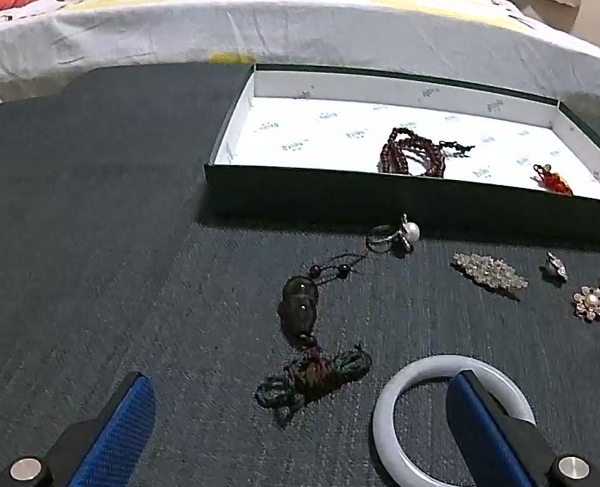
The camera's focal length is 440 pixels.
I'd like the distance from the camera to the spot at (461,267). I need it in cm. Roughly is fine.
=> Close to 24 centimeters.
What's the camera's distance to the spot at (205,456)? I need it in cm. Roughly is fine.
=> 15 centimeters or so.
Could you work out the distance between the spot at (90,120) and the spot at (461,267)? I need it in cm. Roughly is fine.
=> ~35 centimeters
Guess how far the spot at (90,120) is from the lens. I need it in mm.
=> 380 millimeters from the camera.
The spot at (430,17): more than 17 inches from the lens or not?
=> yes
